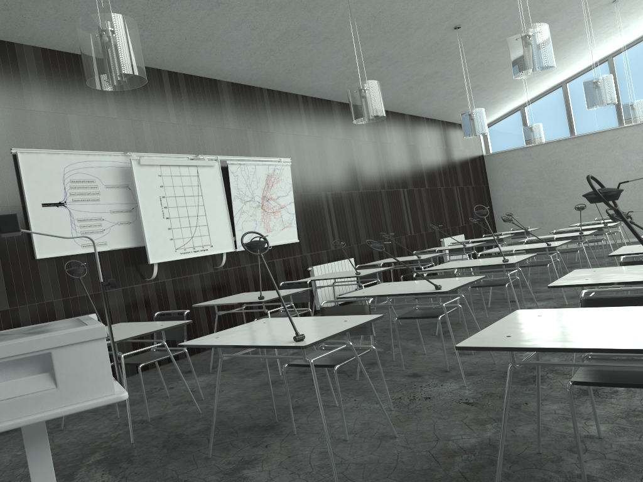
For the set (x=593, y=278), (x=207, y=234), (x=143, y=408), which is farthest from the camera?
(x=207, y=234)

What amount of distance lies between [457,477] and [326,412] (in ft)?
4.17

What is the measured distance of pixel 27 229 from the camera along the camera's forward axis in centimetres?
492

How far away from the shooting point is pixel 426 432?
118 inches

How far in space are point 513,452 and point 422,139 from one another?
9411 millimetres

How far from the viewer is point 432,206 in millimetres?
11370

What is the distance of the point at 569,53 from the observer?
11255 mm

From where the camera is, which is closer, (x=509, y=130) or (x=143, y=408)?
(x=143, y=408)

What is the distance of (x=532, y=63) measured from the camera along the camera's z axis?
466 cm

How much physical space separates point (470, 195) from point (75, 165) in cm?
963

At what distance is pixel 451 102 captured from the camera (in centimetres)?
1144

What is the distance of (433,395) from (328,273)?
10.4ft

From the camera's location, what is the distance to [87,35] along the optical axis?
131 inches

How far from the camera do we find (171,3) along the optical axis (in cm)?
543

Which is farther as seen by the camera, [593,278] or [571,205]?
[571,205]

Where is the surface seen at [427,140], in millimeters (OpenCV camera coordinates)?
(2224, -2106, 11635)

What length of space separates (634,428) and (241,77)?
6.06 m

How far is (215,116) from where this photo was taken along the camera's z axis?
694cm

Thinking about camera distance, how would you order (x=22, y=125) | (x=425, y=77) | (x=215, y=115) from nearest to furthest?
(x=22, y=125), (x=215, y=115), (x=425, y=77)

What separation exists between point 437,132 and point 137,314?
8.34 metres

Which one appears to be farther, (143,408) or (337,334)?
(143,408)

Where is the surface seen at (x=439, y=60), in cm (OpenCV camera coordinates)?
(194, -297, 916)

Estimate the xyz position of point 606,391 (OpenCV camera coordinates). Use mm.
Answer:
(1648, 870, 3223)
